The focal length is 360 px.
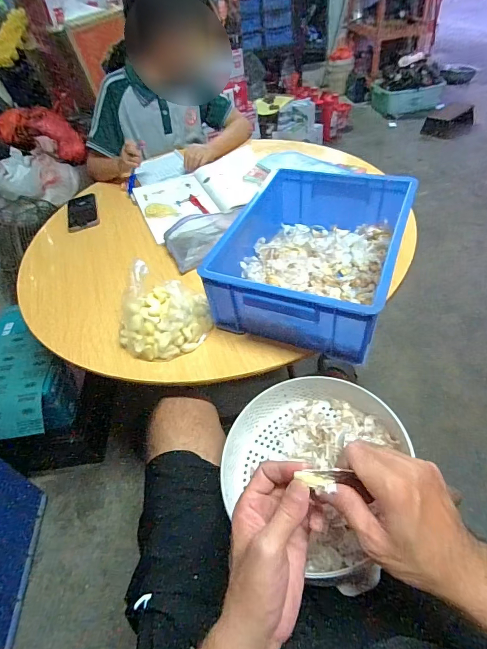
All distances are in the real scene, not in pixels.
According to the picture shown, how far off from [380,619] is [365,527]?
19.9 centimetres

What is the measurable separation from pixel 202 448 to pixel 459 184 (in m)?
2.093

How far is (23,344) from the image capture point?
2.893ft

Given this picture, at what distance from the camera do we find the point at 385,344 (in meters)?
1.207

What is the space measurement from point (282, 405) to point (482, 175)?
219.0 centimetres

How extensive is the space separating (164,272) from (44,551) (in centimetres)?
74.8

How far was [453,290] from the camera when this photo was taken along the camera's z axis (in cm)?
139.3

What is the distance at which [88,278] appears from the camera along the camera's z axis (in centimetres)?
77.3

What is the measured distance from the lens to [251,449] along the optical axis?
1.773 feet

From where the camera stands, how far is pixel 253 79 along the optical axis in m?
2.474

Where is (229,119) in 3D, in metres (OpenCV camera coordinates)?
(-0.046, -0.655, 1.151)

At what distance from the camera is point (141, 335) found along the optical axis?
604 millimetres

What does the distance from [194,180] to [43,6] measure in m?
1.137

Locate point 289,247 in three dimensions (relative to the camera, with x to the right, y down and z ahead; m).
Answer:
(0.090, -0.151, 0.702)

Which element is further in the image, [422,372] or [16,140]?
[16,140]

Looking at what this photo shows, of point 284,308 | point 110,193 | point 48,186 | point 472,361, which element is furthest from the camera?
point 48,186

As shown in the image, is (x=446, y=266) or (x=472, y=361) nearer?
(x=472, y=361)

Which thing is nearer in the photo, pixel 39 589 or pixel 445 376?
pixel 39 589

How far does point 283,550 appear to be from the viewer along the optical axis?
28.4cm

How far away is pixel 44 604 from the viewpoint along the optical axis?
80.8 cm

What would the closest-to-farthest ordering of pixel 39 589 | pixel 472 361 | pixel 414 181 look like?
1. pixel 414 181
2. pixel 39 589
3. pixel 472 361

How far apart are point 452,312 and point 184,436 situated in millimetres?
1143

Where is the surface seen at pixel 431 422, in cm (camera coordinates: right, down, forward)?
(51.7, 27.0, 99.1)
